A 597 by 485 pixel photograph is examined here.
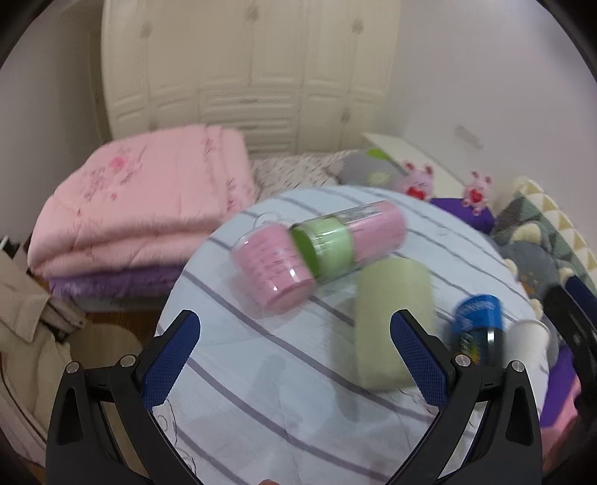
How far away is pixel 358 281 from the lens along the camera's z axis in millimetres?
200

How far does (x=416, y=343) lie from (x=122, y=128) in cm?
206.6

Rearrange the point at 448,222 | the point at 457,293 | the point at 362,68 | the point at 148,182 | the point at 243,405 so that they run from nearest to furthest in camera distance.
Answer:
the point at 243,405, the point at 457,293, the point at 448,222, the point at 148,182, the point at 362,68

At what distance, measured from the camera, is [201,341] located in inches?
7.34

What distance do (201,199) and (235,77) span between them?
4.070 ft

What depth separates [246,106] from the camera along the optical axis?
146.9 centimetres

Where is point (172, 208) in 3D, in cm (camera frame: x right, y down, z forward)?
(-35.0, -10.8, 59.6)

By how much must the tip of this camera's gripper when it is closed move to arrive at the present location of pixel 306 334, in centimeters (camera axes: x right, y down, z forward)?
(1.2, 4.7, 7.1)

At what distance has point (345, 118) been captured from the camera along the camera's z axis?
168.0cm

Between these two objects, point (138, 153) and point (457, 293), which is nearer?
point (457, 293)

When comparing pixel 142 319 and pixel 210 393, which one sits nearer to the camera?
pixel 210 393

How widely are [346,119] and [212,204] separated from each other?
1.566 metres

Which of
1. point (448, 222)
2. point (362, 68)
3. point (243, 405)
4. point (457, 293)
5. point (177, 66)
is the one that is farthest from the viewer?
point (362, 68)

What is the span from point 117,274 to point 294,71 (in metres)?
1.669

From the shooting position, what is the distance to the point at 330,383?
16.9 cm

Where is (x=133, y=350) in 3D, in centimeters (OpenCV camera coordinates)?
(-35.3, 23.2, 37.9)

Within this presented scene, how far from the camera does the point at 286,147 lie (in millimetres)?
1783

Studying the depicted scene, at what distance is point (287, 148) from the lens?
1.797 metres

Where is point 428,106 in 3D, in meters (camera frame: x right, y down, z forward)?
(0.941, -0.972, 1.179)

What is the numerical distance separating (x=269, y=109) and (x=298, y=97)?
0.794ft

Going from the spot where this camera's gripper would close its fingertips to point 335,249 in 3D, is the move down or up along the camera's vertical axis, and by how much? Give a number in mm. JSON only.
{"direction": "up", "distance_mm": 31}

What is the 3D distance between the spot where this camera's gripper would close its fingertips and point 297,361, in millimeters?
84

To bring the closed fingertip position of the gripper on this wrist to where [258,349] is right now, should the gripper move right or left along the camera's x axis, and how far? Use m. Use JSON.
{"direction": "left", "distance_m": 0.030}

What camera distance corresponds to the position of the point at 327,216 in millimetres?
229

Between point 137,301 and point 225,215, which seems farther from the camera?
point 137,301

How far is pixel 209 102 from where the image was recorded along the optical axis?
4.510 feet

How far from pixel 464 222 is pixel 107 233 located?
1.147m
